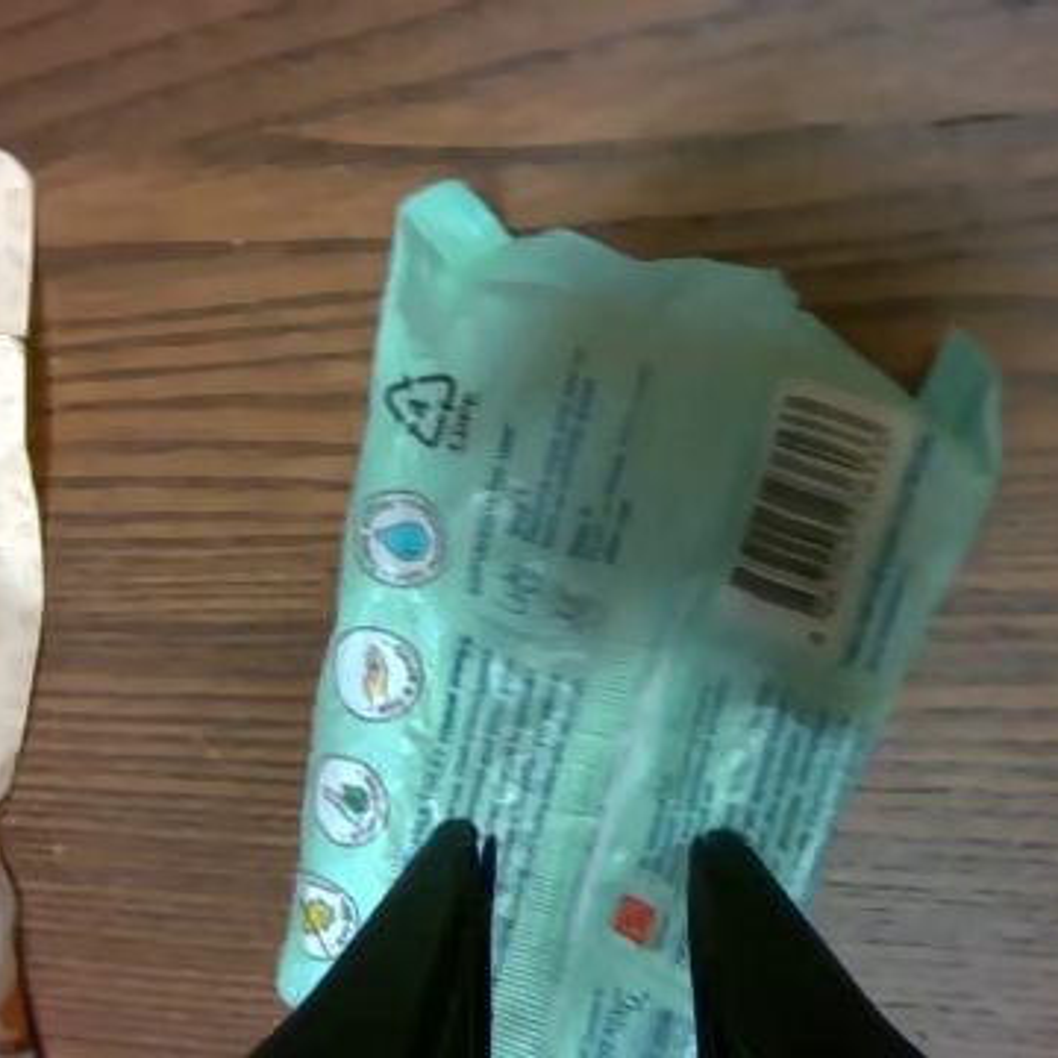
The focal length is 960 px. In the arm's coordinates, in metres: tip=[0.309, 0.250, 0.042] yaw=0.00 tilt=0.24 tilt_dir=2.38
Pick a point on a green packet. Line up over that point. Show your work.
Green packet: pixel (627, 559)
Spot straight below the gripper: (636, 807)
Offset right in the image: about -0.002 m
Offset up in the image: about 0.028 m
Image right, in the arm's axes = (cos(yaw), sin(yaw)) = (cos(0.00), sin(0.00)) = (1.000, 0.000)
Image up, in the arm's axes = (-sin(yaw), cos(yaw)) = (0.000, 1.000)
Move = offset right * image right + offset up * image up = -0.002 * (1.000, 0.000) + 0.028 * (0.000, 1.000) = (-0.002, 0.028) m
New position = tip + move = (0.309, 0.250) + (-0.002, 0.028) = (0.307, 0.278) m
Length of the move = sqrt((-0.002)^2 + 0.028^2) = 0.028 m
Lined up before the move (within 0.02 m)? 0.028 >= 0.02, so no
